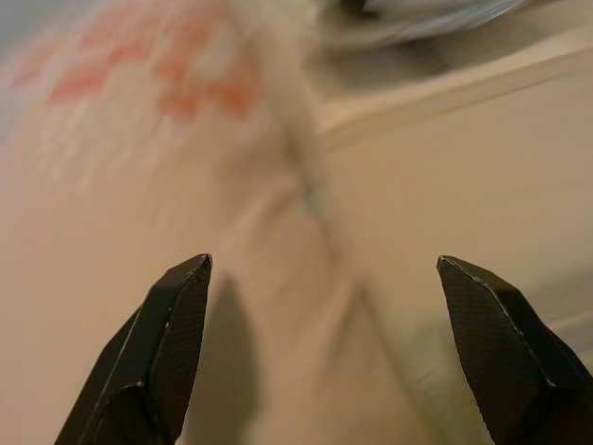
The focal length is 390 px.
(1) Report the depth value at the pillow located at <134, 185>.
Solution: 15.7 cm
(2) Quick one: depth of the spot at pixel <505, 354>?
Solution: 8.0 cm
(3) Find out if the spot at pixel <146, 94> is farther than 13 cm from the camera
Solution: Yes
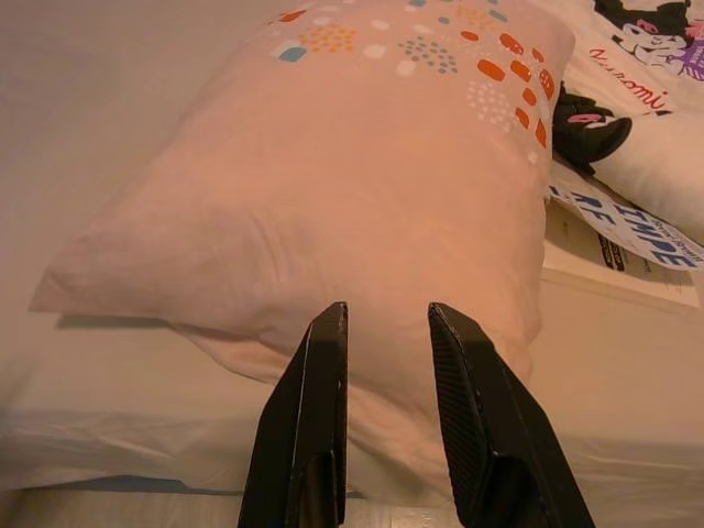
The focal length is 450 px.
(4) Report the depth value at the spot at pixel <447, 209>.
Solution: 33.9 cm
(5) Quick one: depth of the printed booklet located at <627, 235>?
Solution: 49.8 cm
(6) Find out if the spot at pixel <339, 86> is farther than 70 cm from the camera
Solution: No
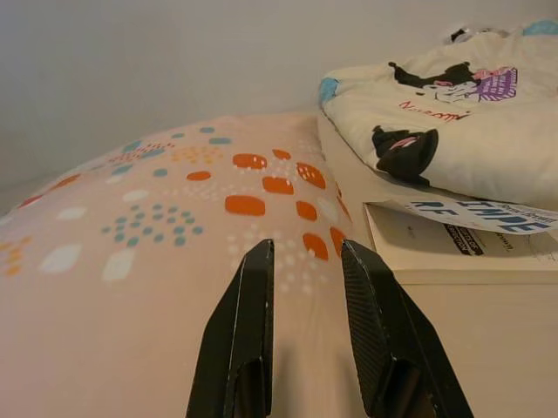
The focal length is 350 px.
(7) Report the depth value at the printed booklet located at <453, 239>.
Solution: 40.3 cm
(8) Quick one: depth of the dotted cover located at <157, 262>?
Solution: 21.6 cm
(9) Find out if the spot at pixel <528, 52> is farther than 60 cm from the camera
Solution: Yes
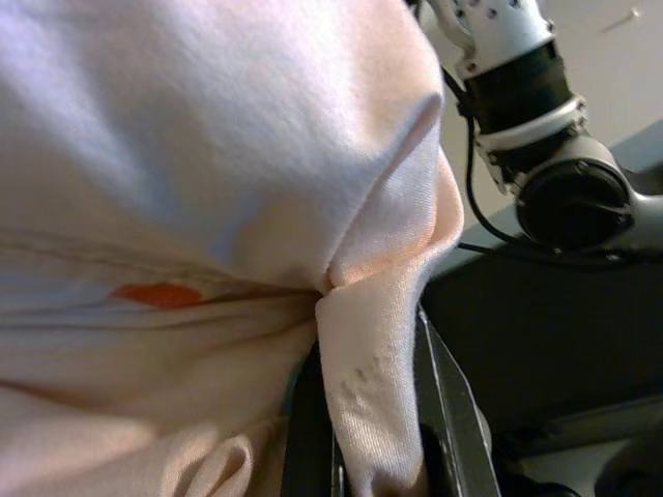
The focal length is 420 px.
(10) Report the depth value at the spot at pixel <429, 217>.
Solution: 7.4 cm
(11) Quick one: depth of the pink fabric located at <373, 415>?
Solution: 6.3 cm
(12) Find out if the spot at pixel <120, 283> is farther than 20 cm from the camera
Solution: No
